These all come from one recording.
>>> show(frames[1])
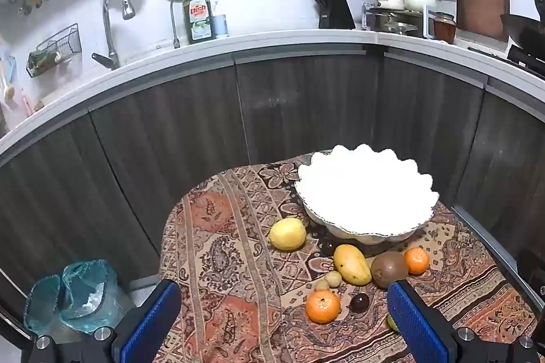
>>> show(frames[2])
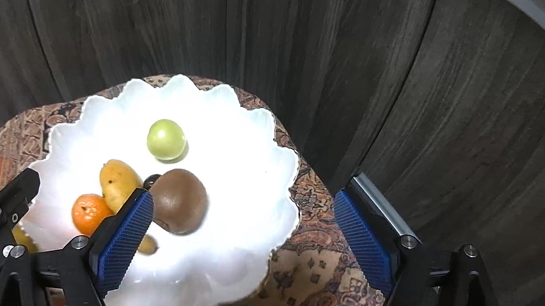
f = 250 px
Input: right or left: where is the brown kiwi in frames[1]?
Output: right
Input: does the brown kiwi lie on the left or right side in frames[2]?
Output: left
